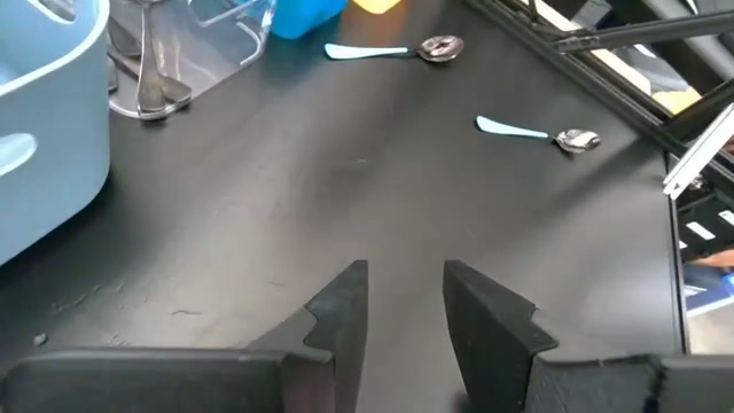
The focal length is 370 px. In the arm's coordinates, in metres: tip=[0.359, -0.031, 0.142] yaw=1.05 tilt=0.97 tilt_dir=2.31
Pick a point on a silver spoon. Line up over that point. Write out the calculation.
Silver spoon: pixel (442, 47)
Where the gripper would land: (291, 358)
Gap right in the picture ≈ 0.126 m
Gap up in the picture ≈ 0.334 m
Picture right, in the arm's axes = (cos(yaw), sin(yaw)) = (cos(1.05), sin(1.05)) = (0.498, 0.867)
Picture up, in the arm's axes = (-sin(yaw), cos(yaw)) = (-0.867, 0.498)
Move = gap right × picture right + gap up × picture up = 0.126 × (0.498, 0.867) + 0.334 × (-0.867, 0.498) = (-0.227, 0.276) m
Goal = tip + move = (0.359, -0.031) + (-0.227, 0.276) = (0.132, 0.245) m
Length of the move = √((-0.227)² + 0.276²) = 0.357 m
Lined up already (within 0.02 m)? 0.357 ≥ 0.02, so no
